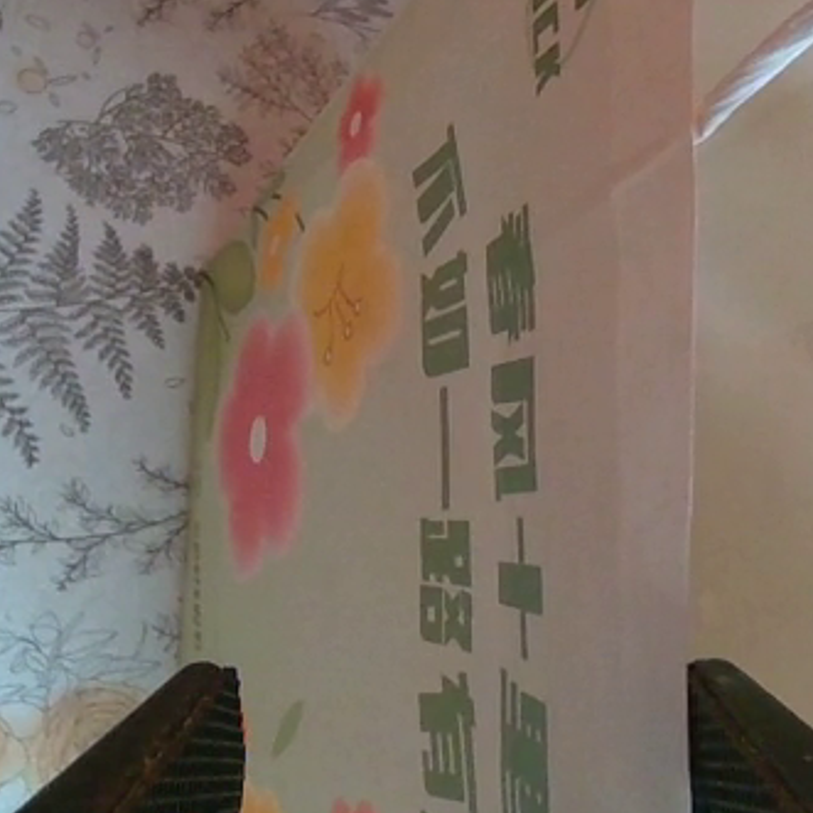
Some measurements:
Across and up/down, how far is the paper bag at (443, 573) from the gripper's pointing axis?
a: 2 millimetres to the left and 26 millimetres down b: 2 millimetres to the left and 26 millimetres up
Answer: a
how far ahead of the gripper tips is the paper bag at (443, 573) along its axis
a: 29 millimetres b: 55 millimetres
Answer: b
